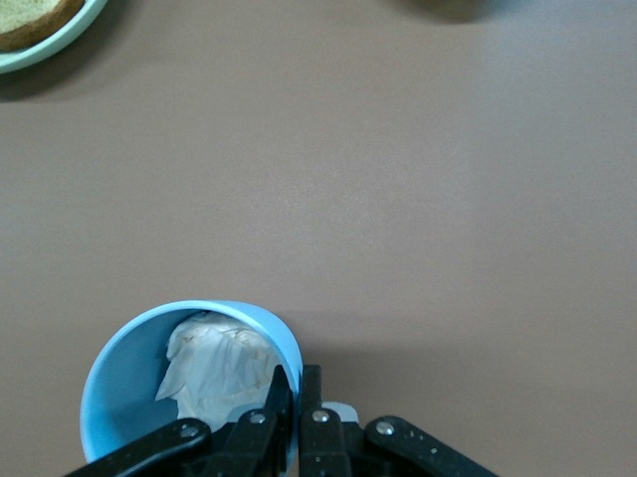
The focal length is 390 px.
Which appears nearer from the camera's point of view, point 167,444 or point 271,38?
point 167,444

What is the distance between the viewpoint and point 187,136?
249 mm

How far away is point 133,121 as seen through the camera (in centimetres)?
24.9

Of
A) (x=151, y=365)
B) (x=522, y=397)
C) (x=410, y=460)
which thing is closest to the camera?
(x=410, y=460)

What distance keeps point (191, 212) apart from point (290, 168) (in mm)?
69

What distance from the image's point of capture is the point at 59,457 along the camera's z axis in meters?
0.233

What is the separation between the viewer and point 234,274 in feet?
0.794

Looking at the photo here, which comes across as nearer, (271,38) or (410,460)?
(410,460)

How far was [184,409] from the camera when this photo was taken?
0.176 metres

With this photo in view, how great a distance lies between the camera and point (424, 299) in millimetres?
241

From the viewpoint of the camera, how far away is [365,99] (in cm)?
25.2

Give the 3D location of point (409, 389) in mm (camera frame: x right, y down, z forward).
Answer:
(54, 90, 237)

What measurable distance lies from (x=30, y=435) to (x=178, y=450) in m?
0.202

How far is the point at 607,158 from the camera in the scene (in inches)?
9.80

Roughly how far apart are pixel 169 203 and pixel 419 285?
0.547 feet

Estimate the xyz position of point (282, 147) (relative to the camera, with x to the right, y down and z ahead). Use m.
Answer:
(-0.025, -0.061, 0.249)

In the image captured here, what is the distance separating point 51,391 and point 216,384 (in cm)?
13.5

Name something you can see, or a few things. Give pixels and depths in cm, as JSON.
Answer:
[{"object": "cup", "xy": [124, 393], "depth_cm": 15.9}]
